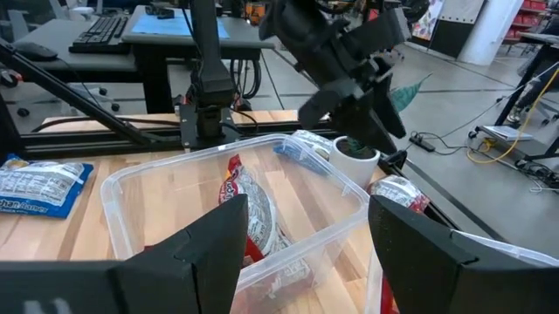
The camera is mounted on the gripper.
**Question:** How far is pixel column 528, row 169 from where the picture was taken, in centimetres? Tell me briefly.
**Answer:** The camera sees pixel column 528, row 169 at a depth of 251.5 cm.

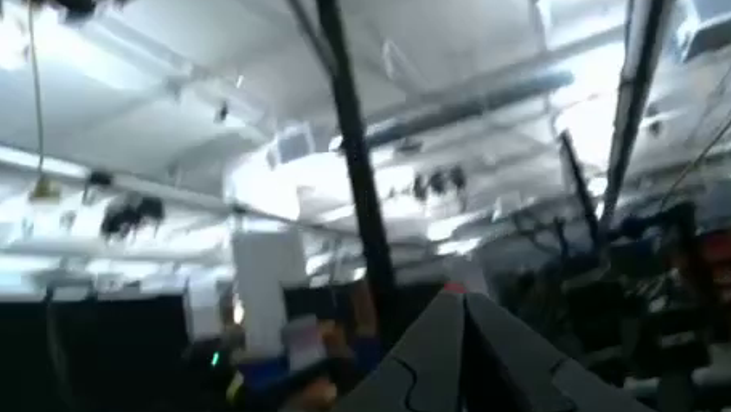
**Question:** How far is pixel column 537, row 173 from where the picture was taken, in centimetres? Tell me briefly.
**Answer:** The camera sees pixel column 537, row 173 at a depth of 402.6 cm.

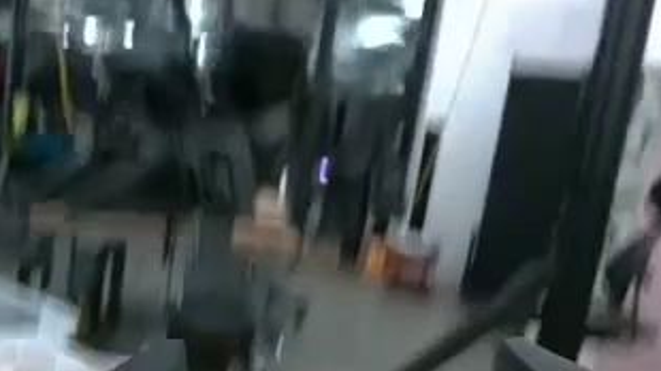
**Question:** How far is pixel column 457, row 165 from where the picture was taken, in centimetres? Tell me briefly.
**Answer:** The camera sees pixel column 457, row 165 at a depth of 492.5 cm.

